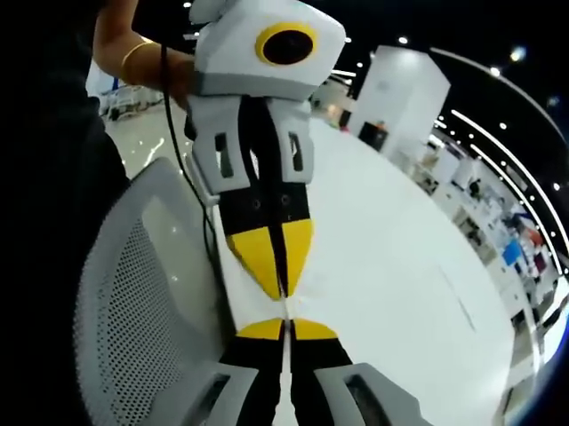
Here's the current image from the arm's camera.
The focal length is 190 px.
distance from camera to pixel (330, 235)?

Roughly 39.4cm.

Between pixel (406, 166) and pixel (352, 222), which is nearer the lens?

It's pixel (352, 222).

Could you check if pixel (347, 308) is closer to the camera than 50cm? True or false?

true

